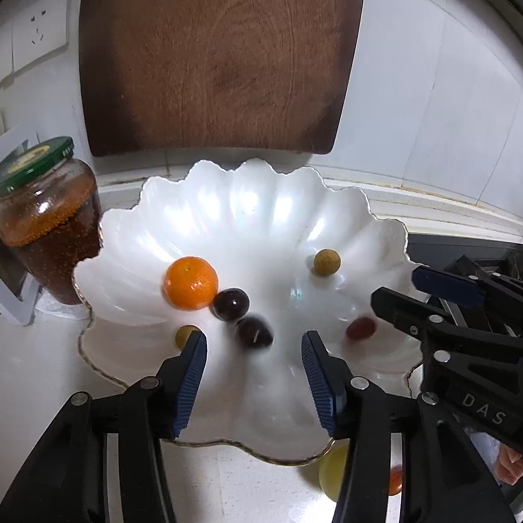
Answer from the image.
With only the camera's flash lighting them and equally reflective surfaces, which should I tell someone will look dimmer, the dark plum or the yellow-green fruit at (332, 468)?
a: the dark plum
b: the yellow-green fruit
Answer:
a
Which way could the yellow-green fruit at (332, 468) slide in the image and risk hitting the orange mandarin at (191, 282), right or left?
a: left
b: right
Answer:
a
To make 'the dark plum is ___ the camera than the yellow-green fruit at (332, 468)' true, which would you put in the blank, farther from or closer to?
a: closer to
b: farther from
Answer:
b
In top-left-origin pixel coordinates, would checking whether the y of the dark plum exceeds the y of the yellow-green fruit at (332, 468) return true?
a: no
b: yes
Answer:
a
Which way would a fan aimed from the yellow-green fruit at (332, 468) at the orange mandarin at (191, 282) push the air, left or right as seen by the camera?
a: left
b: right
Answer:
a
